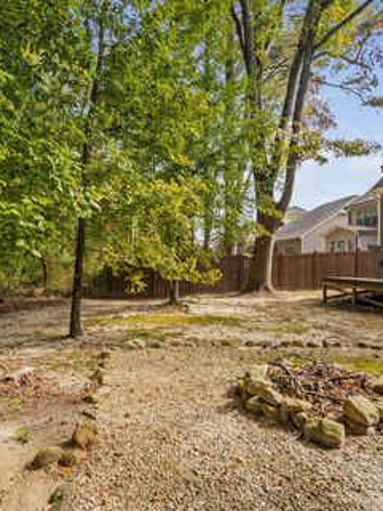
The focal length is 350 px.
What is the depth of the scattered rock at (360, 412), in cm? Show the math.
Edge pixels: (342, 412), (378, 412)
Real span ≈ 24.8 cm
Apparent span = 378 - 342 = 36 px
Depth = focal length * real span / apparent span = 350 * 24.8 / 36 = 241.1 cm
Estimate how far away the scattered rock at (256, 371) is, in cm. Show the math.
Edge pixels: (245, 371), (268, 371)
Real span ≈ 20.2 cm
Apparent span = 268 - 245 = 23 px
Depth = focal length * real span / apparent span = 350 * 20.2 / 23 = 307.4 cm
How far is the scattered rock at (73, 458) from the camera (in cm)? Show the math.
Edge pixels: (59, 458), (85, 457)
Real span ≈ 15.6 cm
Apparent span = sqrt((85 - 59)^2 + (458 - 457)^2) = 26 px
Depth = focal length * real span / apparent span = 350 * 15.6 / 26 = 210.0 cm
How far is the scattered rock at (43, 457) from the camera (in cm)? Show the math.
Edge pixels: (29, 464), (62, 453)
Real span ≈ 20.5 cm
Apparent span = sqrt((62 - 29)^2 + (464 - 453)^2) = 35 px
Depth = focal length * real span / apparent span = 350 * 20.5 / 35 = 205.0 cm
